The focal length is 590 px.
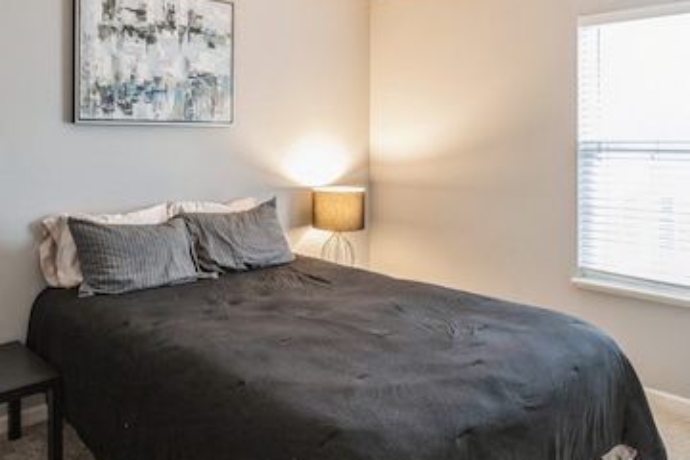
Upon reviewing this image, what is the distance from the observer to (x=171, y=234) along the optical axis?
2.93m

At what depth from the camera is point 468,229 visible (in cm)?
420

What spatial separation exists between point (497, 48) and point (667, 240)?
1462mm

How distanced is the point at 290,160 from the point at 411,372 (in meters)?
2.36

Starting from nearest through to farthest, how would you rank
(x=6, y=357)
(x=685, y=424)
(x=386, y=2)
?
(x=6, y=357), (x=685, y=424), (x=386, y=2)

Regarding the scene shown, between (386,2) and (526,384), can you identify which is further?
(386,2)

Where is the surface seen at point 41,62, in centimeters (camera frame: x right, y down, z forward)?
(-151, -83, 269)

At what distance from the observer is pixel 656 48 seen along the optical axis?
339 cm

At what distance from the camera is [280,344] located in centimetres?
214

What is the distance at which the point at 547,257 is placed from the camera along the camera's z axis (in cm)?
390

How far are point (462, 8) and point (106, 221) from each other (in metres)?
2.71

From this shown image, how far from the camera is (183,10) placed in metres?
3.21

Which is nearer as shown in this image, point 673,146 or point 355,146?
point 673,146

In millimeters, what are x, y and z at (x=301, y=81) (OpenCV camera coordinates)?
(-310, -1036, 4056)

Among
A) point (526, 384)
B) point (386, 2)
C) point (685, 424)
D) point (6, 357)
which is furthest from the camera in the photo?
point (386, 2)

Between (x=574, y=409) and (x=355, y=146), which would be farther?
(x=355, y=146)

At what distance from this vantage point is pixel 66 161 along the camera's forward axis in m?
2.84

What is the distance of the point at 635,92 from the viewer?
349cm

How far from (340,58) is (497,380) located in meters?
2.96

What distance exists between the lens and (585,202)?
3739 mm

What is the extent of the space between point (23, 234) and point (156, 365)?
123 centimetres

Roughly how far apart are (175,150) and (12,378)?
1.55 meters

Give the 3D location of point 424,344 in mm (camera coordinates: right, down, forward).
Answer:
(262, 394, 2211)
